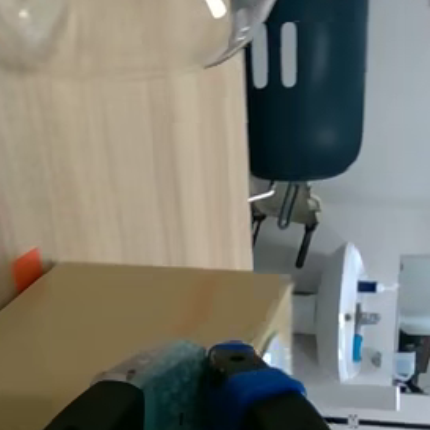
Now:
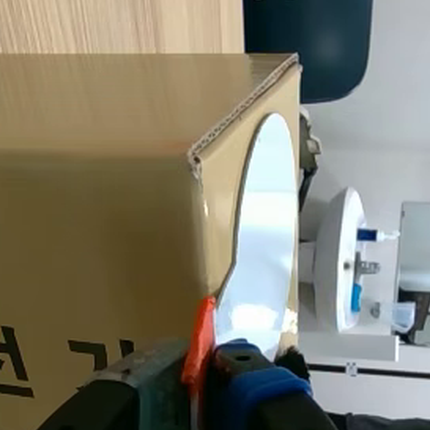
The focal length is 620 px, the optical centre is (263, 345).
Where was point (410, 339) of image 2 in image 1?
[413, 384]
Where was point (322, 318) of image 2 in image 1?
[324, 368]
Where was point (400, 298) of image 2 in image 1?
[401, 346]
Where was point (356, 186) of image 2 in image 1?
[356, 241]
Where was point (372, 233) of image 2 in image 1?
[372, 285]
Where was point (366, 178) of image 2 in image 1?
[365, 232]
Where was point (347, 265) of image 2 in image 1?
[348, 316]
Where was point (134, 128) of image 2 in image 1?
hidden
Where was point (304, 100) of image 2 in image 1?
[303, 177]
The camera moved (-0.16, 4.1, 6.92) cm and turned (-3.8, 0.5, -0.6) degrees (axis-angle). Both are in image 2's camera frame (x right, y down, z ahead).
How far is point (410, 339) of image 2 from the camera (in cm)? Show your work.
Match in image 1: (413, 384)
Lens distortion: small
With the camera's turn undone = (413, 384) rotated by (3.8, -0.5, 0.6) degrees = (407, 344)
Disparity in y = 344 - 339 = 5 px, too small to triangulate
Depth: about 299.6 cm
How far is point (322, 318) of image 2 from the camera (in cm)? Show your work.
Match in image 1: (324, 368)
Lens distortion: small
With the camera's turn undone = (324, 368) rotated by (3.8, -0.5, 0.6) degrees = (318, 327)
Disparity in y = 327 - 318 = 9 px, too small to triangulate
Depth: about 250.1 cm
